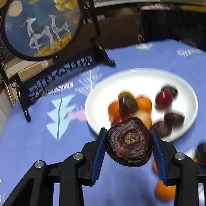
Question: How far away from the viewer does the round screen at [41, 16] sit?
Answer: approx. 33.2cm

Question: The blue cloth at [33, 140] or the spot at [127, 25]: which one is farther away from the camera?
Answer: the spot at [127, 25]

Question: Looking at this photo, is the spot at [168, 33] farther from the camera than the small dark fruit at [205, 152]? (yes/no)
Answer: yes

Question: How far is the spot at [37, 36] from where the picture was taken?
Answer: approx. 35.8cm

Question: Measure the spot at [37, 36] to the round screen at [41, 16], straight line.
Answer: approx. 6.9cm

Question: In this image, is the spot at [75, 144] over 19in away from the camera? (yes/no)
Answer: no

